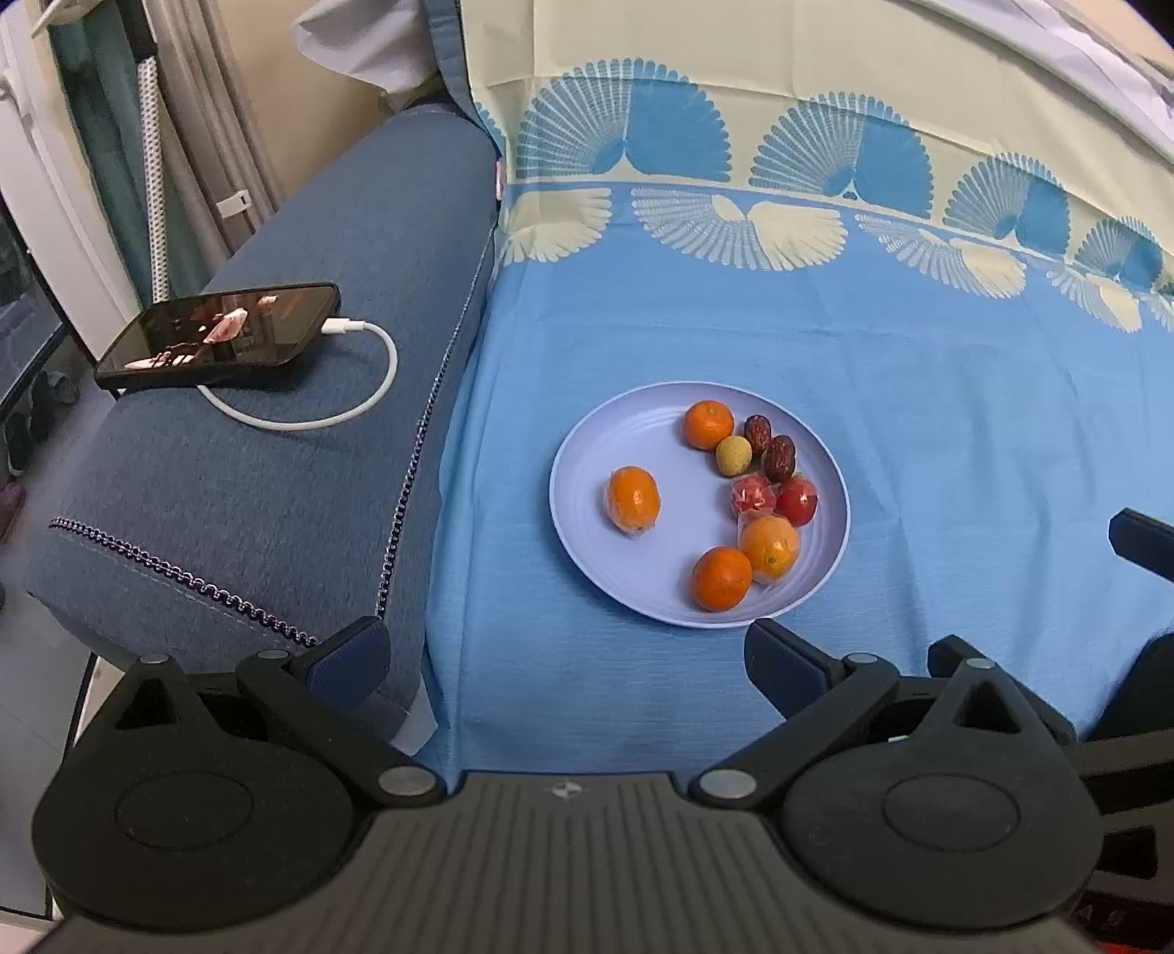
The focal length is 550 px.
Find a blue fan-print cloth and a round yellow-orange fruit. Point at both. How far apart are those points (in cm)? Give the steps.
Blue fan-print cloth: at (988, 422), depth ≈ 39.0 cm
Round yellow-orange fruit: at (633, 498), depth ≈ 33.9 cm
Difference across the image ≈ 35.1 cm
Depth difference = 39.0 - 33.9 = 5.1 cm
Distance = sqrt(difference across the image^2 + depth difference^2) = sqrt(35.1^2 + 5.1^2) = 35.5 cm
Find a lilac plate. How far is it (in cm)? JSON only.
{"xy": [642, 571], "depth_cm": 33.7}
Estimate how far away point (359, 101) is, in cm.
70.4
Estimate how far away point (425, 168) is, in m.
0.455
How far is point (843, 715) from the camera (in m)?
0.073
